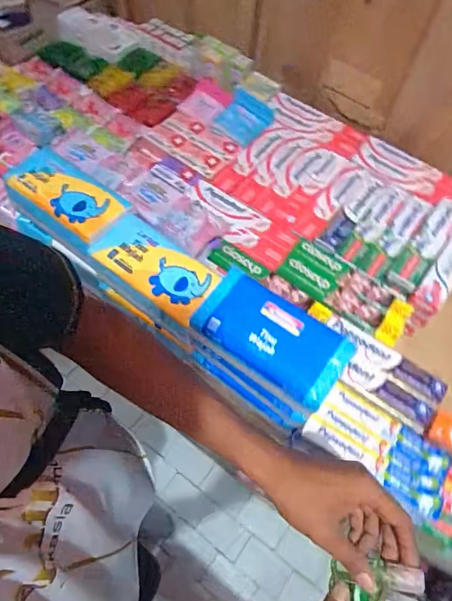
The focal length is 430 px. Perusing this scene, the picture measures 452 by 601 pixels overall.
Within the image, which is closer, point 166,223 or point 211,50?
point 166,223

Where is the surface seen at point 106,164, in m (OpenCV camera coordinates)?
(-0.218, -0.248, 0.778)

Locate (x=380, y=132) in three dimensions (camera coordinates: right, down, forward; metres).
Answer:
(0.335, -0.365, 0.933)

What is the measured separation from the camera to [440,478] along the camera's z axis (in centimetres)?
56.4

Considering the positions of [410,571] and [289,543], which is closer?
[410,571]

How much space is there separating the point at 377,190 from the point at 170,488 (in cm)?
105.8

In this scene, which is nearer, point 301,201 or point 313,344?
point 313,344

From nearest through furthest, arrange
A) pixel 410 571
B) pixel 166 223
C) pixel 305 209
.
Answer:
pixel 410 571, pixel 166 223, pixel 305 209

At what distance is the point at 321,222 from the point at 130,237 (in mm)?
355

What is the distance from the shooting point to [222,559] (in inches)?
48.81

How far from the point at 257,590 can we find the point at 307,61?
1.368 meters

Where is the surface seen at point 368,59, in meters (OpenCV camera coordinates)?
(0.292, -0.495, 0.885)

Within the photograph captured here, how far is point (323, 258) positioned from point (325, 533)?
1.577ft

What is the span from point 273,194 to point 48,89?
0.564 metres

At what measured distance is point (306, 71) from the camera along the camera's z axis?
0.965 m

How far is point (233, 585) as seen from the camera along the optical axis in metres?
1.202

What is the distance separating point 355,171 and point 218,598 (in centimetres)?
118.1

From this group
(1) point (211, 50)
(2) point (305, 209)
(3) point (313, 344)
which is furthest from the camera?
(1) point (211, 50)

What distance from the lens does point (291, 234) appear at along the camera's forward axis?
762mm

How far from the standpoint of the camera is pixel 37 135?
86.2 cm

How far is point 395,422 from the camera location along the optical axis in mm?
603

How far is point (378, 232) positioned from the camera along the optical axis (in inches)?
30.74

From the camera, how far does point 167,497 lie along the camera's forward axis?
4.336ft
